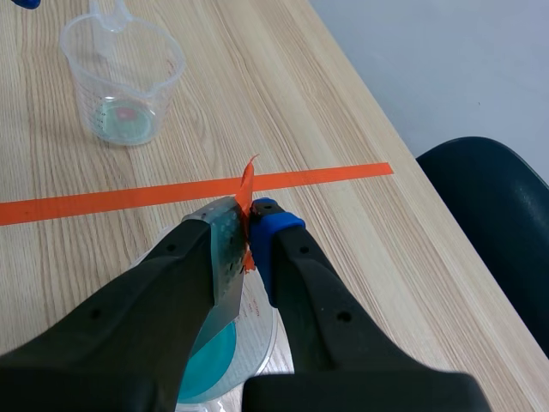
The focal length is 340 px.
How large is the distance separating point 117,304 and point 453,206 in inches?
20.75

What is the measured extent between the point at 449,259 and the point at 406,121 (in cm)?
70.4

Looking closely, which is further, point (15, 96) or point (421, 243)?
point (421, 243)

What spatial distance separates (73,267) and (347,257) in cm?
25.5

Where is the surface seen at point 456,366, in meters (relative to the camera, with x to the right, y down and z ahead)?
(0.182, 0.168, 0.341)

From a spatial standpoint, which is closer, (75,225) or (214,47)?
(75,225)

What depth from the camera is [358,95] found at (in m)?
0.54

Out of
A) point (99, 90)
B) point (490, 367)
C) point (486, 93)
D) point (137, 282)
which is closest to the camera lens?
point (137, 282)

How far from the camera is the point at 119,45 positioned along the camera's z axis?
0.31 metres

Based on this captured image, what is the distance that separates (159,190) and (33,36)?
8.97 inches

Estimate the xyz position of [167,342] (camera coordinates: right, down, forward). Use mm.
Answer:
(-26, 32, 77)

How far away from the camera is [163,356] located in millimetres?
75

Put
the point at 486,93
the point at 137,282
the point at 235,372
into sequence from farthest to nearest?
1. the point at 486,93
2. the point at 235,372
3. the point at 137,282

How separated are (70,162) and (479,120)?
1.03m

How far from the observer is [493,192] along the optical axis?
0.47m

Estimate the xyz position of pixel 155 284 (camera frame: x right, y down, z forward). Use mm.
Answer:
(-27, 18, 73)

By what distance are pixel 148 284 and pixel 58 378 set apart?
0.098ft

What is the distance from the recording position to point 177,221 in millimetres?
307

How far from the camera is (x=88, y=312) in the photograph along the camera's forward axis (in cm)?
6.3

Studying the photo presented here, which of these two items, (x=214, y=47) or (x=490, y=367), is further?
(x=214, y=47)

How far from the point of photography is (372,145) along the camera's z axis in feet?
1.59

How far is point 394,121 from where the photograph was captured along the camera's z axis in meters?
1.03

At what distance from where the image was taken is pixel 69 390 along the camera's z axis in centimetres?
4.1
